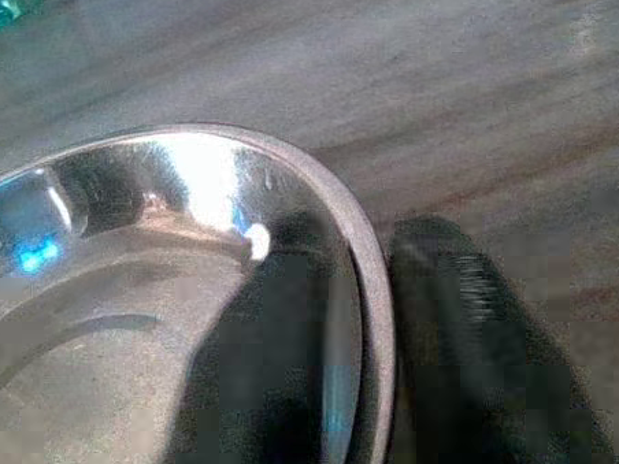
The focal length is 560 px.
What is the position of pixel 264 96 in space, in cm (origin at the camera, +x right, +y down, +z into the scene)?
(-1.7, -5.1, 20.7)

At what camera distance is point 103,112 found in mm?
236

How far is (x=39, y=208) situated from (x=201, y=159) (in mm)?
59

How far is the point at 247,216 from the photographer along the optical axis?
150mm

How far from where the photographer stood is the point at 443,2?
219 mm

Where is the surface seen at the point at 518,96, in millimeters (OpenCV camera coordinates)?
(63, -41, 165)

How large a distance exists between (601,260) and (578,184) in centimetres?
2.4

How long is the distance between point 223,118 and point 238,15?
92 millimetres

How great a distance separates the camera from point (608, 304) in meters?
0.112

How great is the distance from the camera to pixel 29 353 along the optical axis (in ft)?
0.498

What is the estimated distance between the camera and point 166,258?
0.160m

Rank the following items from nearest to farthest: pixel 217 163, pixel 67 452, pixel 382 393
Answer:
pixel 382 393
pixel 67 452
pixel 217 163

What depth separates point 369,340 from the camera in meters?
0.083

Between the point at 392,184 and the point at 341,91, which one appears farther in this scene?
the point at 341,91

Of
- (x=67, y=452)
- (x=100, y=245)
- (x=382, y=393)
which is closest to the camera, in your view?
(x=382, y=393)

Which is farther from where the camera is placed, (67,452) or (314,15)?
(314,15)

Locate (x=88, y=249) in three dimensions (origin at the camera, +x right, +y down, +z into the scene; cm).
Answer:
(-6.8, 0.5, 17.1)

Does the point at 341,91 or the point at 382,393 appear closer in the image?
the point at 382,393

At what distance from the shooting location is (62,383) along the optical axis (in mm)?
141

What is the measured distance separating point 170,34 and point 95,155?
0.453ft

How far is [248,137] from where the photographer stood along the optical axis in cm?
14.0

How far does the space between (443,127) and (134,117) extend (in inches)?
5.04

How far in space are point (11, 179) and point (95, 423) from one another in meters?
0.082
